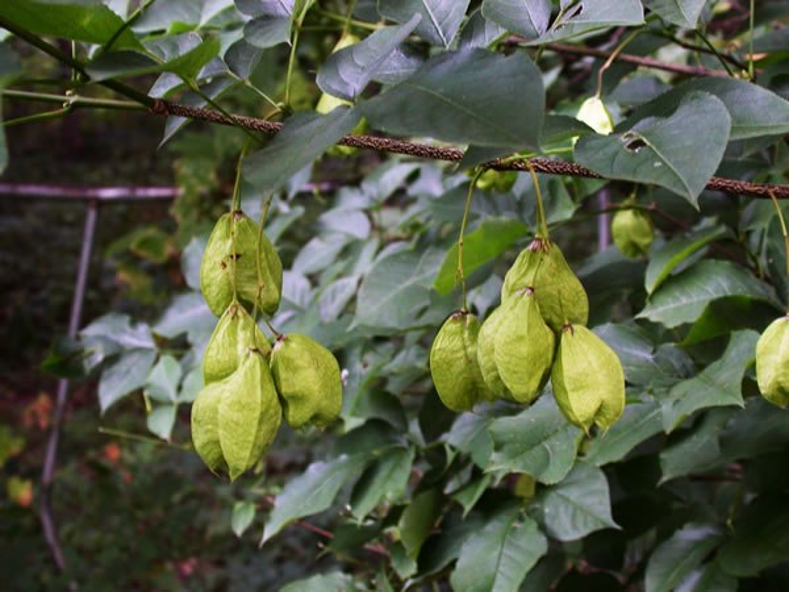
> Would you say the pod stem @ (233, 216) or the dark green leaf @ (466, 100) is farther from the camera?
The pod stem.
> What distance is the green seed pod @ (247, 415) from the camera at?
44.8 cm.
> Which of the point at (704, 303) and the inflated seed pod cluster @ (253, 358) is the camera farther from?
The point at (704, 303).
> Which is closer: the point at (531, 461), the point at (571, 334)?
The point at (571, 334).
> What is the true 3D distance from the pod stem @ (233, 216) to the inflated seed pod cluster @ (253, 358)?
5.7 cm.
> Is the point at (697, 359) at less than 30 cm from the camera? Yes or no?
No.
